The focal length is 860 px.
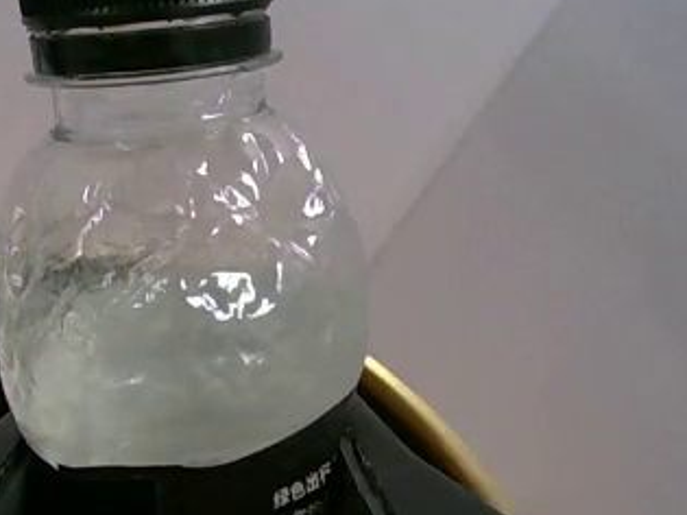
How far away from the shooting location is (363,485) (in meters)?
0.097

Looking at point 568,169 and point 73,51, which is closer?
point 73,51

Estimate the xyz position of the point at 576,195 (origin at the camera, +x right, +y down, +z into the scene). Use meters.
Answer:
(0.137, -0.036, 0.532)

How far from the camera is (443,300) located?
601 mm

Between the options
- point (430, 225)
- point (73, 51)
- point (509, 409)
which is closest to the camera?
point (73, 51)

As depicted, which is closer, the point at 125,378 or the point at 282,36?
the point at 125,378

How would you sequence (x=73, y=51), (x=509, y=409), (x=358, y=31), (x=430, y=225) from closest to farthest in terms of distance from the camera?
(x=73, y=51) < (x=509, y=409) < (x=358, y=31) < (x=430, y=225)

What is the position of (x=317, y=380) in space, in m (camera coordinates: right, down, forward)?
(-0.003, 0.015, 0.104)

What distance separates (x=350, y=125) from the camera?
60.7 centimetres

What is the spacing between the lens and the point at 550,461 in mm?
485

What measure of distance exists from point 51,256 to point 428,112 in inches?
21.49

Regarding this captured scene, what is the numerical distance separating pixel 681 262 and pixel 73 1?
0.422m

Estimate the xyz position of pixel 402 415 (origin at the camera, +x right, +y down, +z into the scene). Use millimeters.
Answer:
(22, 61, 330)

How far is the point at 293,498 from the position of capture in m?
0.104

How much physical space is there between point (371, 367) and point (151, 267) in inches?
9.79

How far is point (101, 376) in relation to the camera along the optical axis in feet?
0.302

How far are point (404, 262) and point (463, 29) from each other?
0.559ft

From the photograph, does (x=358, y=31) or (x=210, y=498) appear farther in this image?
(x=358, y=31)

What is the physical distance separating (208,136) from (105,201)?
1.4 centimetres

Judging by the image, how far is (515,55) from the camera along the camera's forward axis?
0.616 metres

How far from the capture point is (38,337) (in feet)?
0.306

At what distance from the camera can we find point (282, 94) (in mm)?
576
